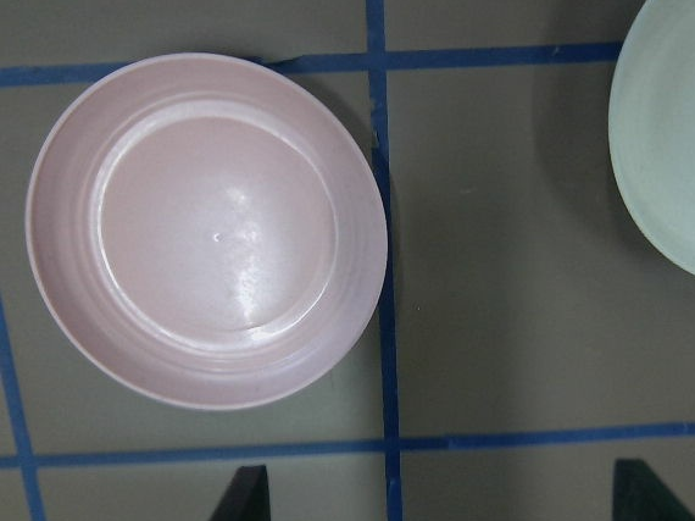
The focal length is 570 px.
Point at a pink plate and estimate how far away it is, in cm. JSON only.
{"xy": [207, 239], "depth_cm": 34.4}
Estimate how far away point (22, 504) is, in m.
0.39
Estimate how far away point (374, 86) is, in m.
0.33
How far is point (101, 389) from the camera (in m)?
0.37
